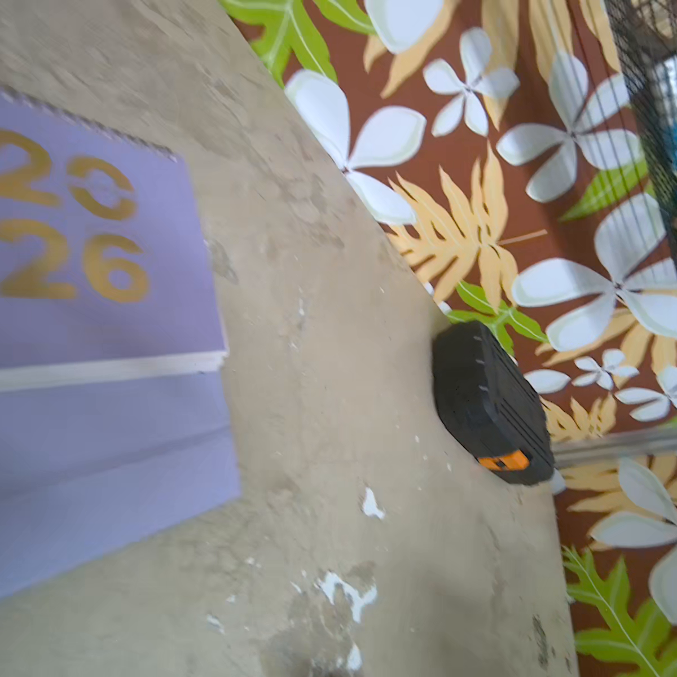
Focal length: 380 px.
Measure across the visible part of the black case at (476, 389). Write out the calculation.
Real size ≈ 23.7 cm
Edges: (438, 335), (541, 481)
Size in the image = √((541 - 438)² + (481 - 335)²) = 179 px
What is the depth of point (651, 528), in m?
0.67
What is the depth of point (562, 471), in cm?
81.9
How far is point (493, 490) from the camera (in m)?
0.53
